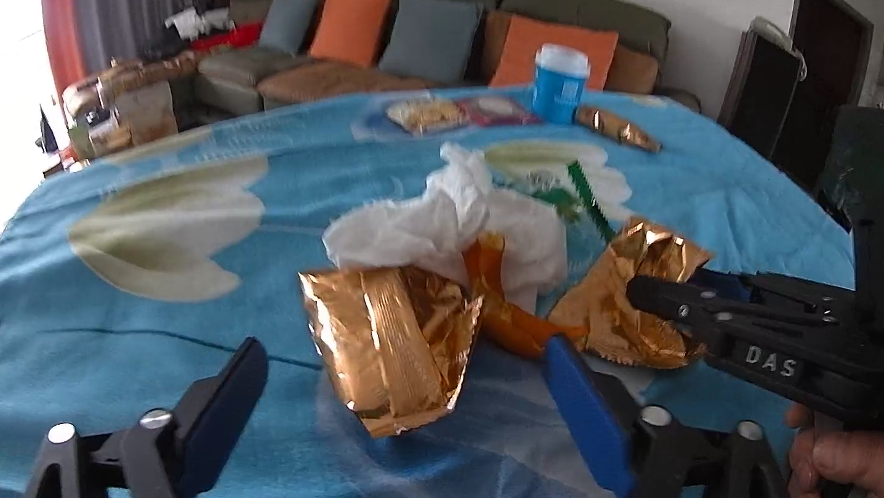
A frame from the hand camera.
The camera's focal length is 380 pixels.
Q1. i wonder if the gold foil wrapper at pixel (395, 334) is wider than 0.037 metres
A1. yes

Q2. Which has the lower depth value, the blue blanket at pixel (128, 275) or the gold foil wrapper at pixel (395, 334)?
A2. the gold foil wrapper

